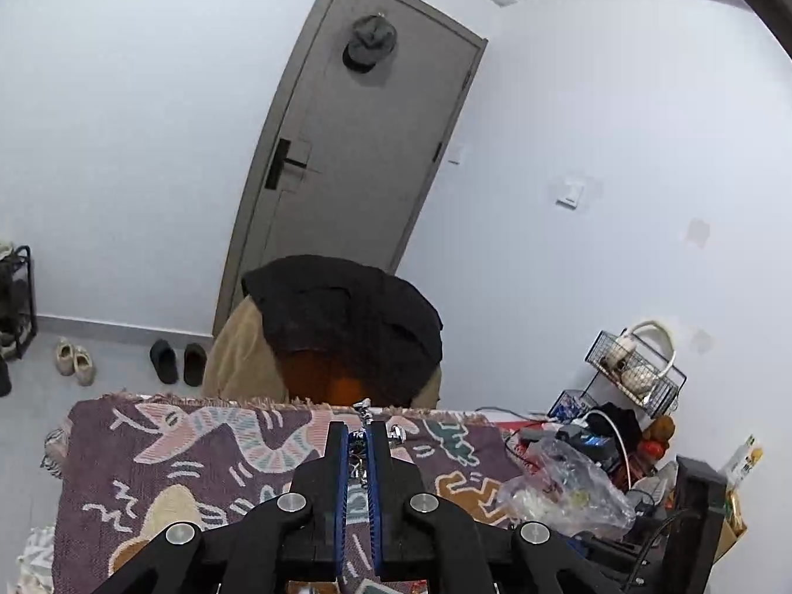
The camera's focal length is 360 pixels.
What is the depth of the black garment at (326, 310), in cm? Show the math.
Actual size ≈ 47.9 cm
Endpoints: (250, 271), (436, 366)
Apparent size = √((436 − 250)² + (366 − 271)²) = 209 px
Distance from the camera = focal length × actual size ÷ apparent size = 360 × 47.9 ÷ 209 = 82.5 cm
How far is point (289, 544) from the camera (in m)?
0.069
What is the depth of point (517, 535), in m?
0.065
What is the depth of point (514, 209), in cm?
123.1
